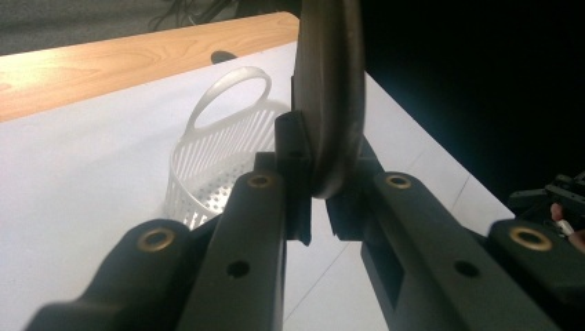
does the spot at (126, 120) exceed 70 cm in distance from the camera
no

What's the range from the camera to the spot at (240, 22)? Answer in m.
Close to 0.544 m.

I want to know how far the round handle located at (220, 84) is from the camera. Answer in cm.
Around 20.7 cm.

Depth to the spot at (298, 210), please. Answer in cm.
About 8.9 cm.

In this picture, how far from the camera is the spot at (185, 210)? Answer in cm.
About 22.7 cm from the camera.

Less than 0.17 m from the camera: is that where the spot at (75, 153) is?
no

